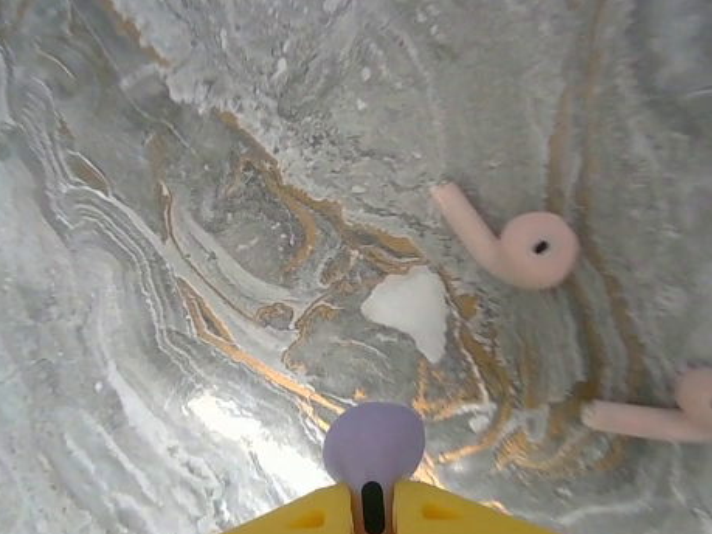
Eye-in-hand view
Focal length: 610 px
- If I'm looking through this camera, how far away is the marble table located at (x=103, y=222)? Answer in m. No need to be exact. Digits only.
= 0.16
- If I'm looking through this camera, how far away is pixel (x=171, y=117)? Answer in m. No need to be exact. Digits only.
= 0.15
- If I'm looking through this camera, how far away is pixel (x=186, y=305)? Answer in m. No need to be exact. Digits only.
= 0.15
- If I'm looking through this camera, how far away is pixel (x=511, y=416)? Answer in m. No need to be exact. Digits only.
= 0.13
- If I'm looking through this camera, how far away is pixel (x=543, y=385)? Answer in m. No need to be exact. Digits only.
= 0.13
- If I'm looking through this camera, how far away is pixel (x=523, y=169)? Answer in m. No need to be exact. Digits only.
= 0.13
